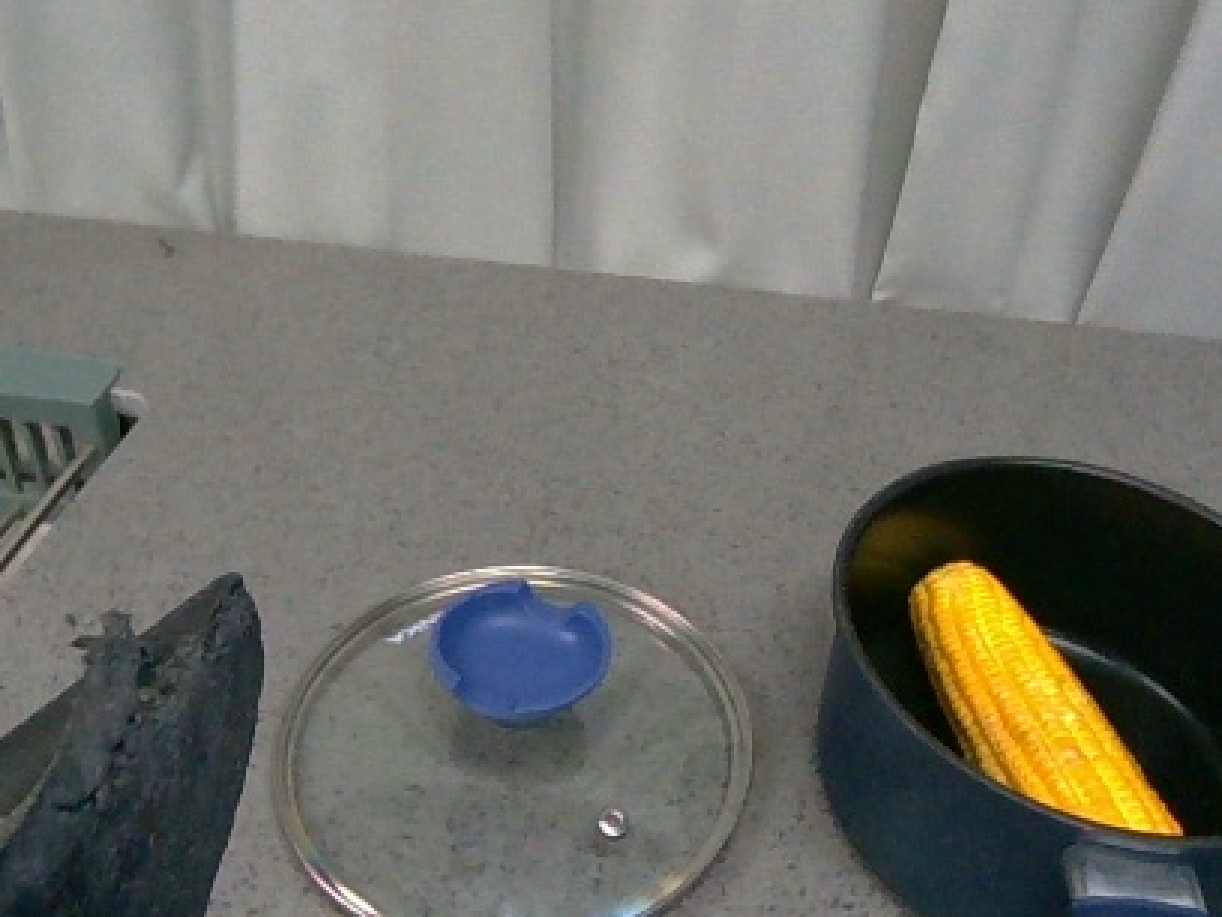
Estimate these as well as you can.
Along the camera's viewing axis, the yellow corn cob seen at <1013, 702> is 0.387 m out.
